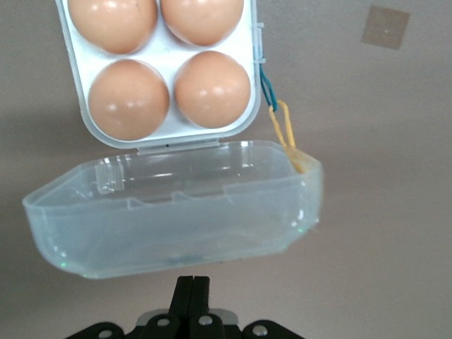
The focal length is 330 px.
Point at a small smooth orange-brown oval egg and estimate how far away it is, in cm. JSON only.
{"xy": [112, 3], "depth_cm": 14.7}
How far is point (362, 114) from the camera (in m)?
0.240
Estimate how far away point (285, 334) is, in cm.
10.8
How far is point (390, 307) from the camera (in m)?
0.307
